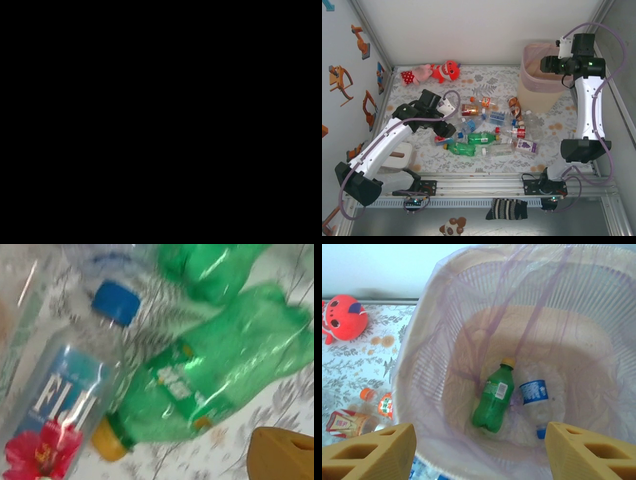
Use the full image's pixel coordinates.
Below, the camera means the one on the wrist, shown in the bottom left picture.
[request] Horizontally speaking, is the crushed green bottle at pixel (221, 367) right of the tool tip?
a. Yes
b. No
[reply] a
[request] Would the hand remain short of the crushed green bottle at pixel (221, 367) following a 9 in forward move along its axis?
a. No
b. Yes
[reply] a
